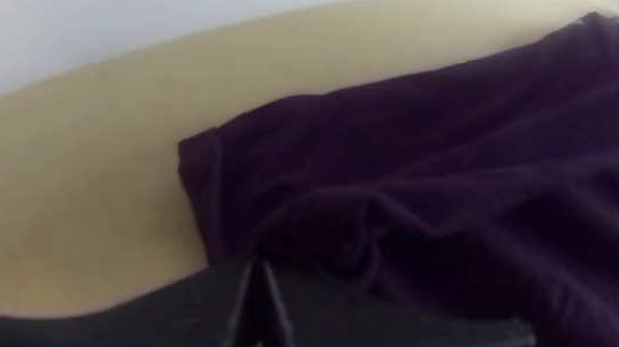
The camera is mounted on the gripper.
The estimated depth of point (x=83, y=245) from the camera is 7.7 inches.
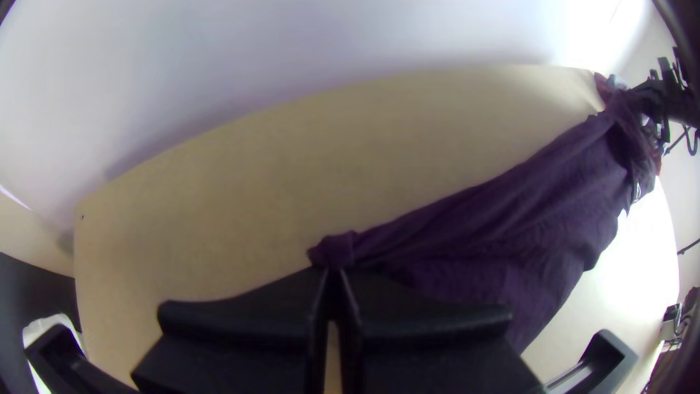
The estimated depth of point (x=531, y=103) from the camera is 9.6 inches.
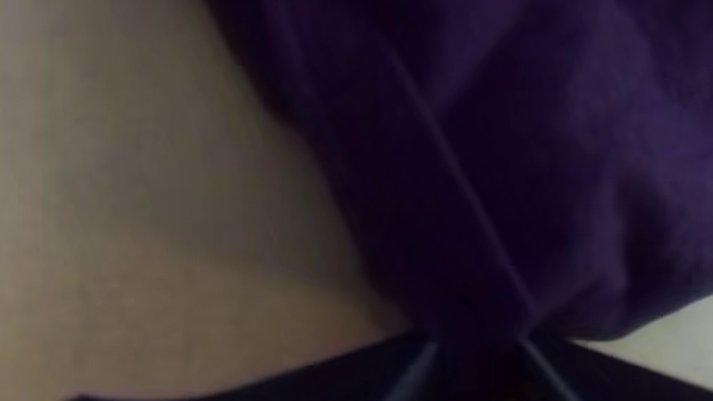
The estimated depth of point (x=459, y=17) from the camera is 4.8 inches.
